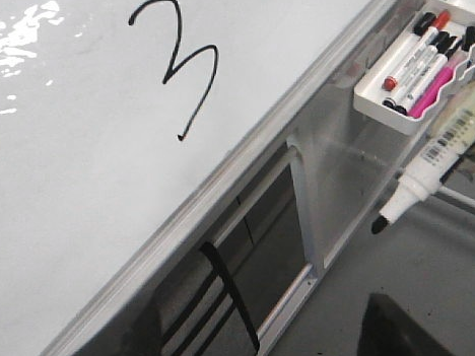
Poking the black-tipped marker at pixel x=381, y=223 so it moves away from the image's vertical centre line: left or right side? left
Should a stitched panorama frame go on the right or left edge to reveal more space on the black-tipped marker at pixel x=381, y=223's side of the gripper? right
